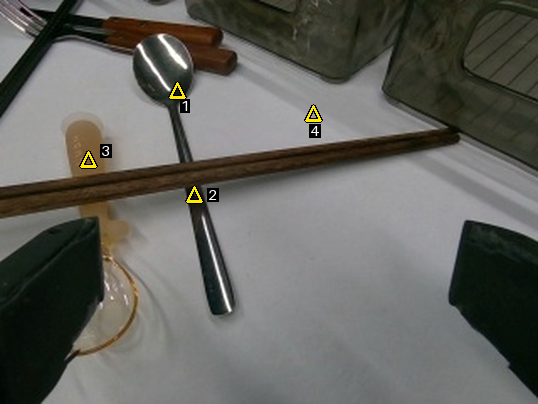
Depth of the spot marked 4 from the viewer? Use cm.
20.6 cm.
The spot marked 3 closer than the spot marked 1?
Yes.
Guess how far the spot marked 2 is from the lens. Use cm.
About 16.9 cm from the camera.
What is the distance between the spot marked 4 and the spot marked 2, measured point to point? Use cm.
About 8.3 cm, straight-line.
